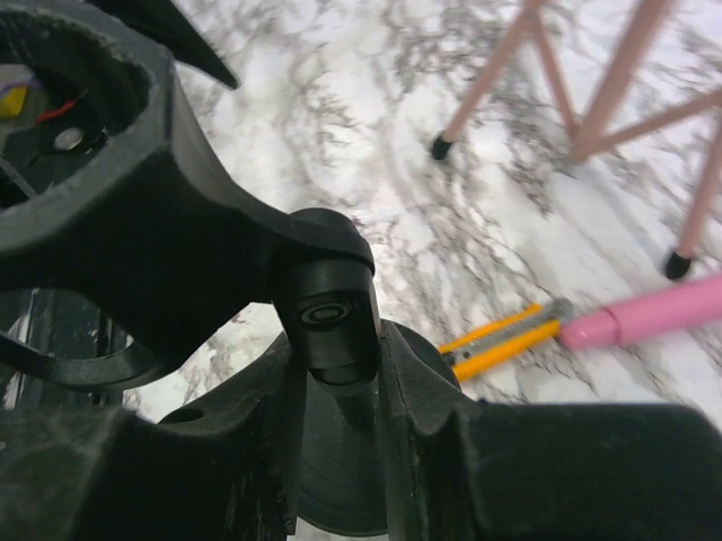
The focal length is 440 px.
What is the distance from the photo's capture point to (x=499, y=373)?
33.5 centimetres

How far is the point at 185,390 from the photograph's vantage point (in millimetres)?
346

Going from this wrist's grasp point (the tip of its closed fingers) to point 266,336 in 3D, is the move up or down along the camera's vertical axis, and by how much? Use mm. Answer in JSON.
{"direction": "down", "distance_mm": 32}

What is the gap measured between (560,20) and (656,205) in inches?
10.85

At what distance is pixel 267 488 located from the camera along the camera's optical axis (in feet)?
0.250

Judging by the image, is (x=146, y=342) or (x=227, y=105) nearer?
(x=146, y=342)

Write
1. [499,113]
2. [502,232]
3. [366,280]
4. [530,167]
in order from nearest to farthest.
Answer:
[366,280], [502,232], [530,167], [499,113]

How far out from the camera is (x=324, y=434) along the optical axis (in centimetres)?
23.9

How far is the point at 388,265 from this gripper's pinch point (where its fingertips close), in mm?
239

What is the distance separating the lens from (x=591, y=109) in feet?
1.156

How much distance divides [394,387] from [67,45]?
0.278ft

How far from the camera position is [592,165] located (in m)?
0.420

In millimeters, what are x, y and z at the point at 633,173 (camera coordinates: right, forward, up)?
(253, 412, 95)

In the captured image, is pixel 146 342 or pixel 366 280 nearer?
pixel 146 342

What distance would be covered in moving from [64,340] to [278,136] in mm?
277

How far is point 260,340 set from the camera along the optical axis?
361 mm

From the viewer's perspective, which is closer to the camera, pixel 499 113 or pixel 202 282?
pixel 202 282

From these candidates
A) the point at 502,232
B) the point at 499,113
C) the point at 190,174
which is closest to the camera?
the point at 190,174

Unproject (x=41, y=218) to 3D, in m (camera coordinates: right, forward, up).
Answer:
(-0.040, 0.054, 0.007)

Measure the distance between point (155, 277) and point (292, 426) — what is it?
0.049 meters

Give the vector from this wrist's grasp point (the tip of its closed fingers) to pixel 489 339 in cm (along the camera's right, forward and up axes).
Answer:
(10.0, 18.4, -3.0)

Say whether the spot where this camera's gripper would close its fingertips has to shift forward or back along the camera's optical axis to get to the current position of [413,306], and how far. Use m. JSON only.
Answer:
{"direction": "forward", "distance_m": 0.217}

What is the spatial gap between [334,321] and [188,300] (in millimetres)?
34

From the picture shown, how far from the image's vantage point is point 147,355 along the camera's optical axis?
8.0 cm

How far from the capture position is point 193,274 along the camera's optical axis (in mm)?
76

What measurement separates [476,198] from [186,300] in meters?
0.366

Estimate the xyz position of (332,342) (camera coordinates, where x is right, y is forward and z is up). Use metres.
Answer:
(-0.008, 0.109, -0.017)
